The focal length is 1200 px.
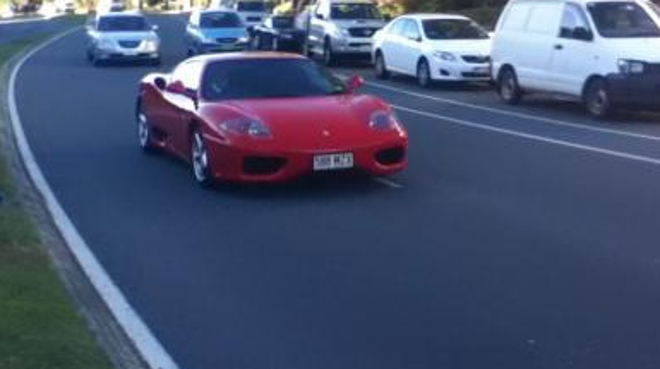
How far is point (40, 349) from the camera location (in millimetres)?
6420

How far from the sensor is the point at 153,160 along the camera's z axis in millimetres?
14688

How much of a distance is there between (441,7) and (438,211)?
31298 mm

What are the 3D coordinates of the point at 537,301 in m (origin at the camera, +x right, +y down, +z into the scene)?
(1.31, 0.74, 7.58)

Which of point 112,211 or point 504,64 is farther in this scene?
point 504,64

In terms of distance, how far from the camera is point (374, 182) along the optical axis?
40.6ft

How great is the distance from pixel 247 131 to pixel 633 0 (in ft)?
32.7

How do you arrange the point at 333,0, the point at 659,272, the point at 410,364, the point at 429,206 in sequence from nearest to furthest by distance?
the point at 410,364
the point at 659,272
the point at 429,206
the point at 333,0

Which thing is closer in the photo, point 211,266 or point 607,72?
point 211,266

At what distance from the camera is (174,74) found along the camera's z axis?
14.2 meters

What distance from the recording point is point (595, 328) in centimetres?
693

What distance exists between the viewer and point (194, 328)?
726cm

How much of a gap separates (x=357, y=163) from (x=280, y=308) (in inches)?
163

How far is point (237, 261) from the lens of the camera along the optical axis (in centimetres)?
900

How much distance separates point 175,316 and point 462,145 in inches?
329

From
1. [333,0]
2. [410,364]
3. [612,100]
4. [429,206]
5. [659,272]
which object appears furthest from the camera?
[333,0]

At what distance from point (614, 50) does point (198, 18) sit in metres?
20.0

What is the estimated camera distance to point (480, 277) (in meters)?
8.25

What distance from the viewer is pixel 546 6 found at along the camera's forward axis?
20.2m

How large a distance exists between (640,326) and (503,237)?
2.67 m

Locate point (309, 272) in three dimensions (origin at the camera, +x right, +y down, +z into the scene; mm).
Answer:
(-147, 625, 8583)

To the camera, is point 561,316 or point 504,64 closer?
point 561,316

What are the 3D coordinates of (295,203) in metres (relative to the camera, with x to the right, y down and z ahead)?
(-0.32, 0.18, 11.38)
